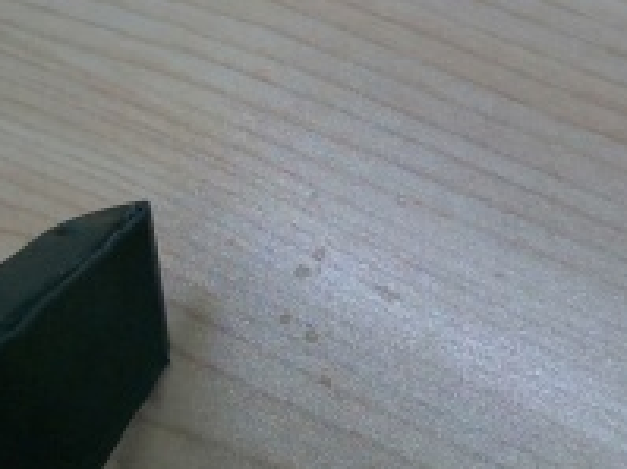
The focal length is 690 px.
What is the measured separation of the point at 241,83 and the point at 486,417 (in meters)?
0.07

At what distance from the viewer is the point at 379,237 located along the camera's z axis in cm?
10.6

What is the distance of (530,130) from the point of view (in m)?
0.11

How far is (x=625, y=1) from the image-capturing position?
11.5cm

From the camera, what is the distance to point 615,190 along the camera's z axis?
4.01 inches

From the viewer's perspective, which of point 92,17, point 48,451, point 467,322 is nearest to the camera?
point 48,451

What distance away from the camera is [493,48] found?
115 millimetres

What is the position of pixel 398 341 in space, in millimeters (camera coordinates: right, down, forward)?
(13, 15, 99)

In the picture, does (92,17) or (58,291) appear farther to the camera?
(92,17)

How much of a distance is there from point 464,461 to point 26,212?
0.08 meters

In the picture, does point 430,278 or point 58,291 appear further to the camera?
point 430,278

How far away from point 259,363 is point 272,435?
0.01 metres

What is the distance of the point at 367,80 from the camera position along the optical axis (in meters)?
0.12

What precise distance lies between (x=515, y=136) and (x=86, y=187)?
0.07 m

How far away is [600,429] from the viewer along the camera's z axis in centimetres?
9.0

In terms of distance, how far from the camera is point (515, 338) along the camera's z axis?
0.10 meters

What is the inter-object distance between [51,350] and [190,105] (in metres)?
0.06

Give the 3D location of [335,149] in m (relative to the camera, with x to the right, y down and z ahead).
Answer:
(0.004, -0.014, 0.113)

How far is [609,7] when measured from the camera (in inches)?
4.51

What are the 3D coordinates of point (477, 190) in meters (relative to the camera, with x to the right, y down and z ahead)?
(0.026, -0.007, 0.106)

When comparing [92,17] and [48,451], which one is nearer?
[48,451]

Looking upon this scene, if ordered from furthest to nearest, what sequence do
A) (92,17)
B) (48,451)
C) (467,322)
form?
(92,17) → (467,322) → (48,451)
